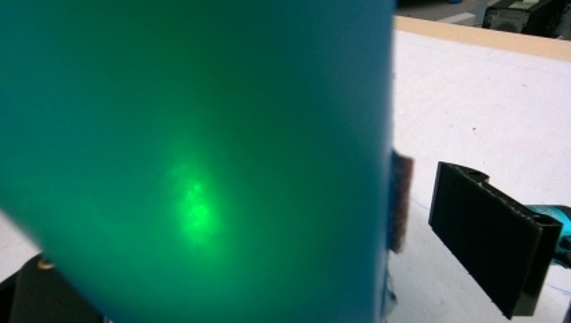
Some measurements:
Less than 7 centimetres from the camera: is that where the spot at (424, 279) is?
no
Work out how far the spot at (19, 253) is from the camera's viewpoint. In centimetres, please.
19.1
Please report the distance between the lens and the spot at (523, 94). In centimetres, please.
21.5
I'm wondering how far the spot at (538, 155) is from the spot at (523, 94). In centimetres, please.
7.0
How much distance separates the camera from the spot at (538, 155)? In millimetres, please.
171
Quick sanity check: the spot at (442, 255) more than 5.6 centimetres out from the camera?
yes
